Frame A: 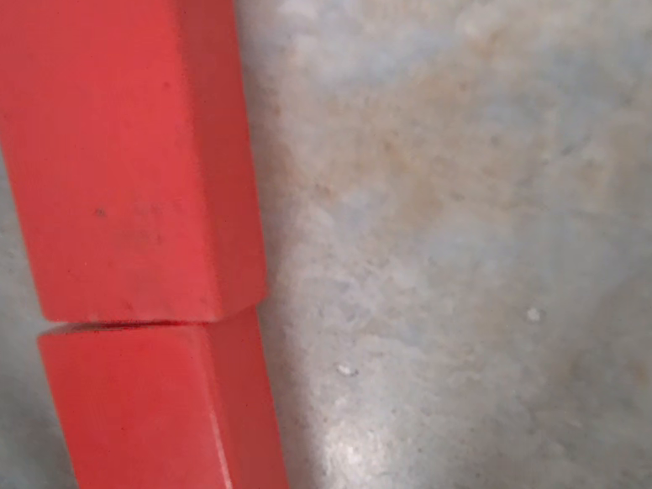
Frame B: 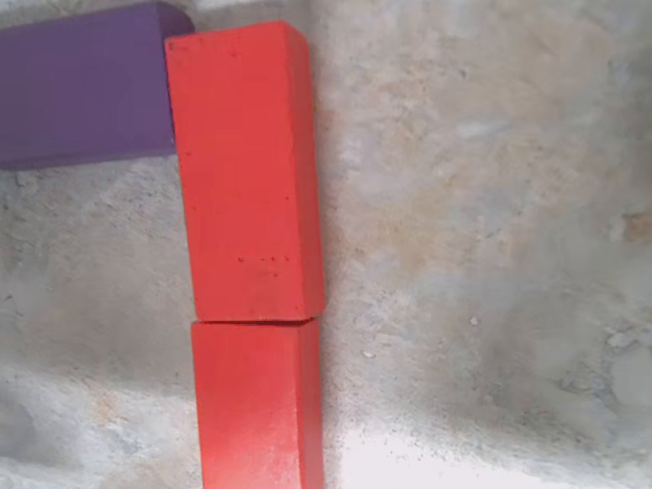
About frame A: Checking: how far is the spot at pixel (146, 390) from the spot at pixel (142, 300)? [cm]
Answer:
1.2 cm
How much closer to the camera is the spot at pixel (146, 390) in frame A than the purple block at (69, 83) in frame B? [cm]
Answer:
7.1 cm
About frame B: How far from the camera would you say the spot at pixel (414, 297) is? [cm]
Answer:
14.0 cm
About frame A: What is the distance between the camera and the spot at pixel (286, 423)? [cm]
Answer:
9.0 cm
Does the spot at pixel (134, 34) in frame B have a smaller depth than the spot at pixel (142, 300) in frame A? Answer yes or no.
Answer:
No
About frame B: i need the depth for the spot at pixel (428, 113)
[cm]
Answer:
13.8 cm
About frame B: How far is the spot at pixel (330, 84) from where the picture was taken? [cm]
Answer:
14.6 cm
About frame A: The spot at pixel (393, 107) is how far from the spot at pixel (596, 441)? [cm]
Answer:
5.0 cm
